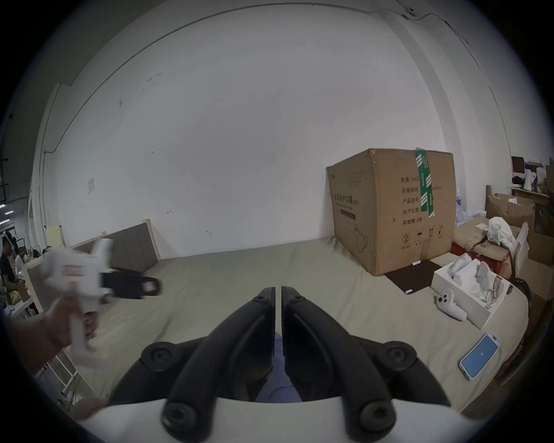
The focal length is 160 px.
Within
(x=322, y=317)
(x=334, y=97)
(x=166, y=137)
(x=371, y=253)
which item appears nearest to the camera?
(x=322, y=317)

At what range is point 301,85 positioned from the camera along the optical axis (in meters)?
0.93

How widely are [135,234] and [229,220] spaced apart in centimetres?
79.7

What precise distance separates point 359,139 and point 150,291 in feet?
4.43

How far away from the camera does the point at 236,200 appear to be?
1124mm

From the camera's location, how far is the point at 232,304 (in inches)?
21.72

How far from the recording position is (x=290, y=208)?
112.4cm

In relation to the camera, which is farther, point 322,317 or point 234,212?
point 234,212

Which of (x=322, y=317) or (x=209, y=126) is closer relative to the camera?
(x=322, y=317)

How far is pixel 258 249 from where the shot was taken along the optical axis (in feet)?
3.67

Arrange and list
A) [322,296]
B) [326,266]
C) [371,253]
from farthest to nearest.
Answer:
[326,266]
[371,253]
[322,296]

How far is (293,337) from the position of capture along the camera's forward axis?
0.08 metres

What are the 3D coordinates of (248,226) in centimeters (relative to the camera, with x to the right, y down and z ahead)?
(-20.4, 3.2, 115.7)

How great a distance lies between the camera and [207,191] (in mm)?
1117

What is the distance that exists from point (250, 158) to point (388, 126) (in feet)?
3.68

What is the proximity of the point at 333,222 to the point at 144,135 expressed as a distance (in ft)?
5.89

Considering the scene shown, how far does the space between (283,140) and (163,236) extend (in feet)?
4.07

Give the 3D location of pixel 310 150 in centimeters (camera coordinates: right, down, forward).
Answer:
(23.3, -48.8, 104.2)

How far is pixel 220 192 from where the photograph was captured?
1116 millimetres

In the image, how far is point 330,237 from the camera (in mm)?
1114

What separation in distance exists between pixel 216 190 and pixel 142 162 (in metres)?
0.81

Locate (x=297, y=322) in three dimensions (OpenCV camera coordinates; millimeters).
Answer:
(11, 51, 73)

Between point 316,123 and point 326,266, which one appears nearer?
point 326,266
